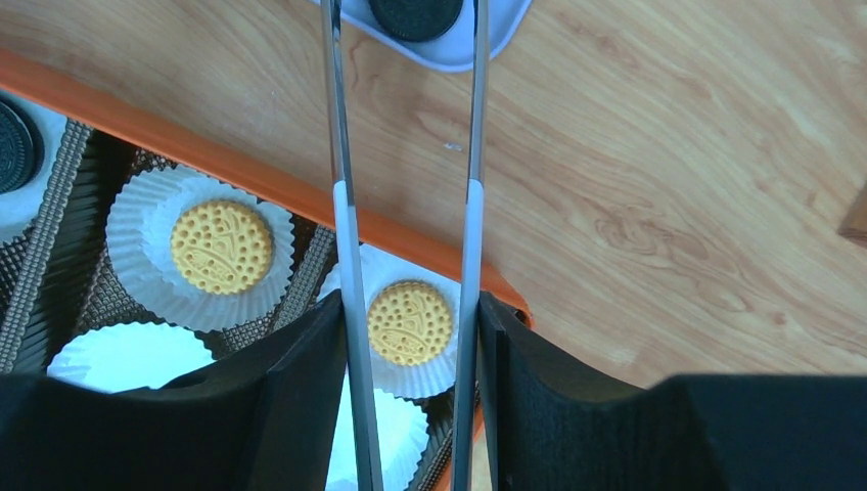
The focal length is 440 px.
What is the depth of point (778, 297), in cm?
29.6
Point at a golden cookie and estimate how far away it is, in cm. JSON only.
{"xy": [221, 237], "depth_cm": 21.8}
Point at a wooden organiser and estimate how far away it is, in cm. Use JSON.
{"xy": [31, 81], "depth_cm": 16.7}
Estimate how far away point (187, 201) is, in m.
0.217
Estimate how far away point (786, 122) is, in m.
0.264
